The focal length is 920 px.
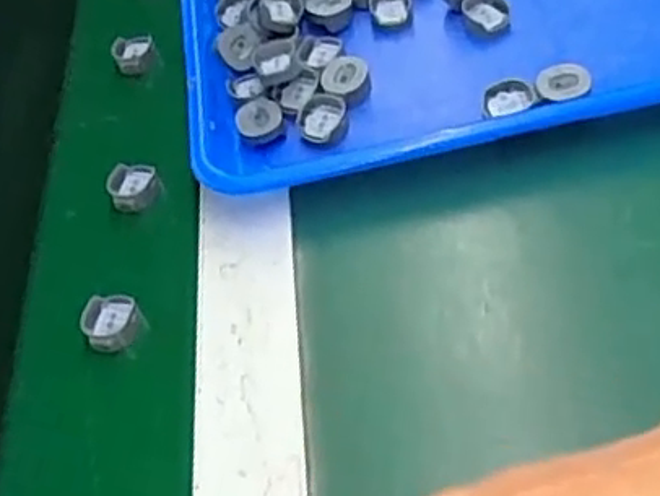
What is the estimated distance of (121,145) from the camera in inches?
21.96

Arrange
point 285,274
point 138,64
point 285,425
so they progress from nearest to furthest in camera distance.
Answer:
point 285,425 < point 285,274 < point 138,64

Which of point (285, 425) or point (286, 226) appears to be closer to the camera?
point (285, 425)

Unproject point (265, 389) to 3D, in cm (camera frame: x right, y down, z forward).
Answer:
(-2.9, 6.3, 42.2)

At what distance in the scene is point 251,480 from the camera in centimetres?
39.6

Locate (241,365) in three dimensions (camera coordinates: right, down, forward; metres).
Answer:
(-0.041, 0.054, 0.432)

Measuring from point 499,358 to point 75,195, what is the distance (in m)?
0.26

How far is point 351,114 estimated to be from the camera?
50.3cm

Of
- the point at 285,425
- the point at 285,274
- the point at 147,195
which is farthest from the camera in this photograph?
the point at 147,195

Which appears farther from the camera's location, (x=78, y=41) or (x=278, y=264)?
(x=78, y=41)

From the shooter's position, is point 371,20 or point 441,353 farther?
point 371,20

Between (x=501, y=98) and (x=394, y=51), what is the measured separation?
7.9 cm

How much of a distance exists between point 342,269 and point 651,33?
0.22m

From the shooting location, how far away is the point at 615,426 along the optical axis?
1.346ft

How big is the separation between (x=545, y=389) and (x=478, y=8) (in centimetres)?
22.9

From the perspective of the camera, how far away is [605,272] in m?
0.43

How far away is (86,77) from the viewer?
57.5 cm

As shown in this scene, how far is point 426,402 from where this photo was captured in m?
0.43

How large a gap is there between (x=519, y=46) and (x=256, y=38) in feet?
0.50

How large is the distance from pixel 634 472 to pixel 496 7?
315 millimetres

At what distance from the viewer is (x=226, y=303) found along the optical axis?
1.493ft

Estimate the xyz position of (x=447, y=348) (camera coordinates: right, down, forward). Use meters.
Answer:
(0.055, 0.047, 0.434)

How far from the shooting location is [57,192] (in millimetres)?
533
